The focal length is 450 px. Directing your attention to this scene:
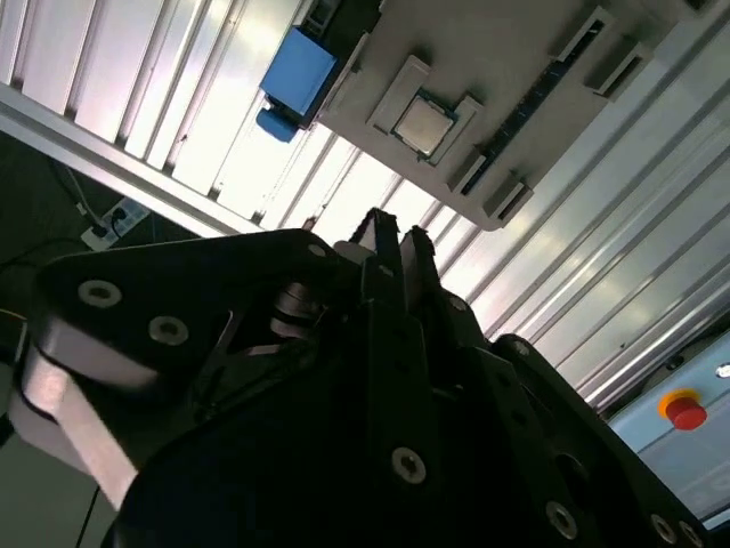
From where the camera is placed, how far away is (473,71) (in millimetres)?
313

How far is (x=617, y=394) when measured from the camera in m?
0.463

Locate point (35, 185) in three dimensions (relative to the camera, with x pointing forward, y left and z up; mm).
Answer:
(1254, 917, 242)

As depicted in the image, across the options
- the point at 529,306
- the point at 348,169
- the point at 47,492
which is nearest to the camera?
the point at 348,169

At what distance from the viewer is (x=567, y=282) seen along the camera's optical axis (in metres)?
0.405

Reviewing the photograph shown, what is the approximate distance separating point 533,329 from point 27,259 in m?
1.520

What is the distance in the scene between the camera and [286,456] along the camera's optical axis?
66mm

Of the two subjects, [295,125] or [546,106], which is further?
[546,106]

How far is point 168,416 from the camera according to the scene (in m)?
0.070

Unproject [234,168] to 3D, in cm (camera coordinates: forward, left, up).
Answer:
(36.2, 10.3, 8.3)

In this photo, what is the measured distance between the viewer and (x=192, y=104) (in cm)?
34.0

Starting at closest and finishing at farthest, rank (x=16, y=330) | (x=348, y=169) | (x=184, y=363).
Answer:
(x=184, y=363), (x=348, y=169), (x=16, y=330)

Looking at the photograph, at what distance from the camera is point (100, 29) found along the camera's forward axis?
316 mm

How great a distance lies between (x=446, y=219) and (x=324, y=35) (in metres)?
0.227

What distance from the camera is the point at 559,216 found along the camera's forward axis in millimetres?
373

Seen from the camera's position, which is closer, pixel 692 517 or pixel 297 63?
pixel 692 517

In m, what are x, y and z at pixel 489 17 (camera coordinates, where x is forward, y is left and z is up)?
(0.297, -0.084, 0.168)

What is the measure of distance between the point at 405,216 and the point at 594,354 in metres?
0.239

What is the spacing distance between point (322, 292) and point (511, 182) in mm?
269

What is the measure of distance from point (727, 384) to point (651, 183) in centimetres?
20.3

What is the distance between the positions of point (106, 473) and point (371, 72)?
30.4 centimetres

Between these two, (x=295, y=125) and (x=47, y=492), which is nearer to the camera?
(x=295, y=125)

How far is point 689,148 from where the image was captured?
13.50 inches
